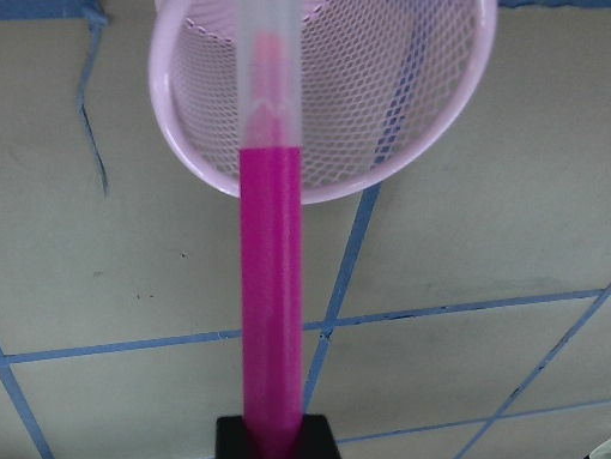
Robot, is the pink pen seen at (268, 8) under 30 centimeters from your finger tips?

yes

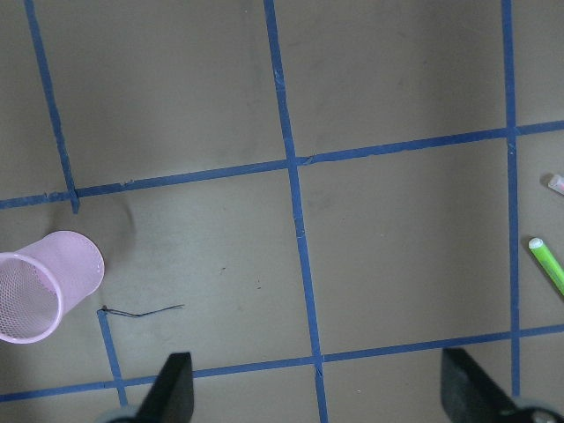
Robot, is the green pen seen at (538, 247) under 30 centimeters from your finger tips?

no

